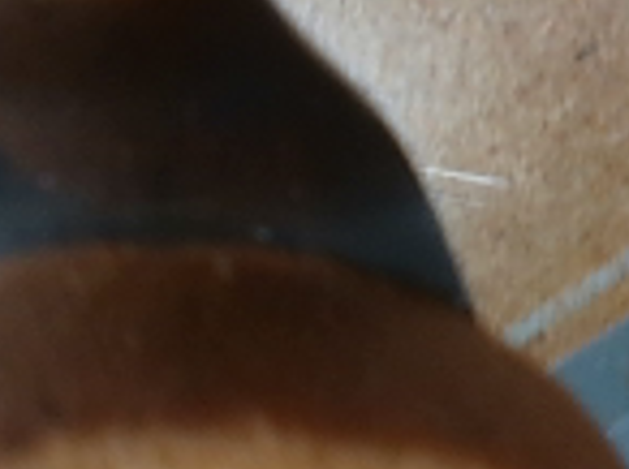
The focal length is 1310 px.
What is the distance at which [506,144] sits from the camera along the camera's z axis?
8.61 inches

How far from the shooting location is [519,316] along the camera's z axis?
222mm

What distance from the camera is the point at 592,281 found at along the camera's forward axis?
0.22m

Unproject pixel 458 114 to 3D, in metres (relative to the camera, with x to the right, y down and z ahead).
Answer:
(0.024, -0.020, 0.219)

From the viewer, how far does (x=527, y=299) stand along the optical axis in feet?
0.73

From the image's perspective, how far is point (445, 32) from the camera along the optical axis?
8.59 inches

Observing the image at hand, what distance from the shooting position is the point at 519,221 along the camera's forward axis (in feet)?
0.72

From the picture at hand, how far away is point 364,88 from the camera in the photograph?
22.1cm

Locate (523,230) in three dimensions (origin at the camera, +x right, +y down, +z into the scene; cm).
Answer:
(3.5, -0.1, 22.0)

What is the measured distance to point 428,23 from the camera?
0.22 m

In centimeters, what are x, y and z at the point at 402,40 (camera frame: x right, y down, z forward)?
(1.5, -3.3, 22.0)

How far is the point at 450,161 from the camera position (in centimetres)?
22.1
